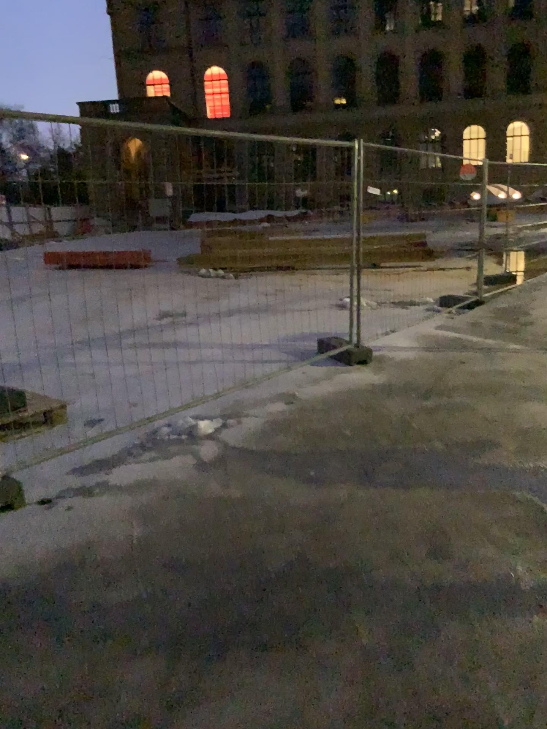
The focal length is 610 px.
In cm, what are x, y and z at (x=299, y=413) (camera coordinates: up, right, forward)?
(-40, 19, 429)

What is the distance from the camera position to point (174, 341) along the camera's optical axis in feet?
13.1

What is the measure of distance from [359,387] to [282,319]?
2.65 feet

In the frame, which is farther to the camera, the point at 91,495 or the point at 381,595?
the point at 91,495

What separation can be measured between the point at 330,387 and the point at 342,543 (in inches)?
84.7

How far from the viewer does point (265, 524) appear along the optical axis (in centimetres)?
288

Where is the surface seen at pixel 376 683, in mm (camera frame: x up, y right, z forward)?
(-1028, 326, 1903)

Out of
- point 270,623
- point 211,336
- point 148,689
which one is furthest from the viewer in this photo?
point 211,336

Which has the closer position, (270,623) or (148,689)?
(148,689)

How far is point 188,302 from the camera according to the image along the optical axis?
403 cm

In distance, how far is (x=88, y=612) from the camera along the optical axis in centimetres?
228

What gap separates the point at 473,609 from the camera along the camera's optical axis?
224 cm

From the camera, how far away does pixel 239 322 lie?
4414 millimetres

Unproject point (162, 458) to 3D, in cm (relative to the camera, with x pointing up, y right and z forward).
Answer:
(-61, -66, 363)

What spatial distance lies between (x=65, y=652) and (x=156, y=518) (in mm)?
915

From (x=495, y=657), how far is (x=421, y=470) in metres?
1.45

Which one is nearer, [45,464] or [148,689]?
[148,689]

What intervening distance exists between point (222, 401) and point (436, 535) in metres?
2.13

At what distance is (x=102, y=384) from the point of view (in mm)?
3641

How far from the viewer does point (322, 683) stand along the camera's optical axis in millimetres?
1913

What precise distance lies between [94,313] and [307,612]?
6.93ft

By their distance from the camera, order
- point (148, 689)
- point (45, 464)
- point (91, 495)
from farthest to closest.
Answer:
1. point (45, 464)
2. point (91, 495)
3. point (148, 689)

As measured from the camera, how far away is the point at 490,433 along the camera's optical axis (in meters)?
3.89
